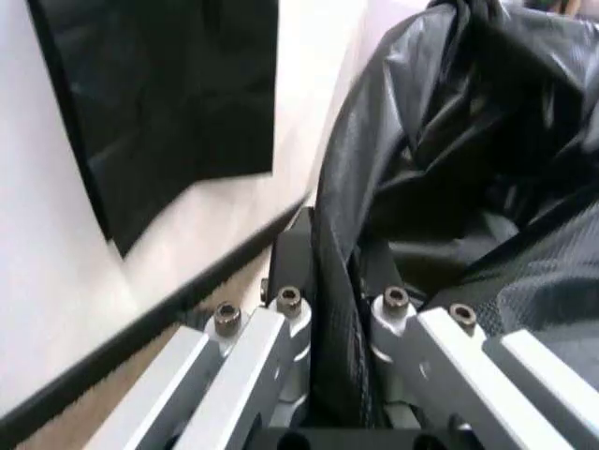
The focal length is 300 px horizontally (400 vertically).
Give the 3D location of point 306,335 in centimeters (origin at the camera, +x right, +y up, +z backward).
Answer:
(0.3, -2.3, -8.7)

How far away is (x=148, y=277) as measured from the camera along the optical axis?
511 millimetres

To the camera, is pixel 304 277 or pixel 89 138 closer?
pixel 304 277

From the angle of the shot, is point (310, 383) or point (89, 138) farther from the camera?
point (89, 138)

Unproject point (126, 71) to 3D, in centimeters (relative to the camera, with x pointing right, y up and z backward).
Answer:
(-19.5, 13.3, -34.3)

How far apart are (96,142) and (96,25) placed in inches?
3.55

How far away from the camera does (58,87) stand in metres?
0.324

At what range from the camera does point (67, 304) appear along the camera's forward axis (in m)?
0.425

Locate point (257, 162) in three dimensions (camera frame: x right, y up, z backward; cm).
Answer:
(-7.0, 8.5, -53.6)

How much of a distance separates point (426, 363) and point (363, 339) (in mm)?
21

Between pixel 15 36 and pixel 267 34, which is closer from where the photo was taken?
pixel 15 36

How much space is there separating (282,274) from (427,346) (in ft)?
0.151

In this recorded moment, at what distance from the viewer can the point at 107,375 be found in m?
0.507

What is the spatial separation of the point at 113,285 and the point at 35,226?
13.0 centimetres

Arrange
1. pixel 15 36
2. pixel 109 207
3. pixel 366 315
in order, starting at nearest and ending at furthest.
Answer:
pixel 366 315 → pixel 15 36 → pixel 109 207

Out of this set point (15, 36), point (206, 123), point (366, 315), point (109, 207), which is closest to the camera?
point (366, 315)

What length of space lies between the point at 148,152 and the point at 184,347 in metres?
0.378

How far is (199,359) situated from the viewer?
73 mm

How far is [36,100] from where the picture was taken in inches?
12.61

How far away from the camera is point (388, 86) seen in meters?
0.122

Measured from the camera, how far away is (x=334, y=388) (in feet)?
0.310

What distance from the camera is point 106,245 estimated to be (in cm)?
43.4
